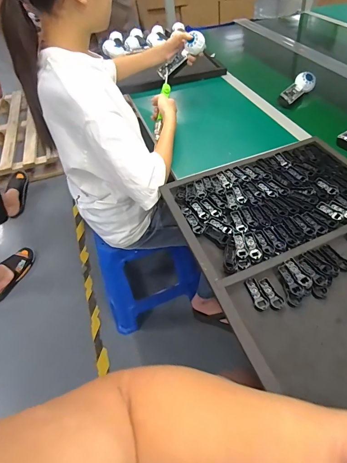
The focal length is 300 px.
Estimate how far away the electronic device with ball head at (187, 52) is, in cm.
90.8
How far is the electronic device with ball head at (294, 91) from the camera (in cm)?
95.1
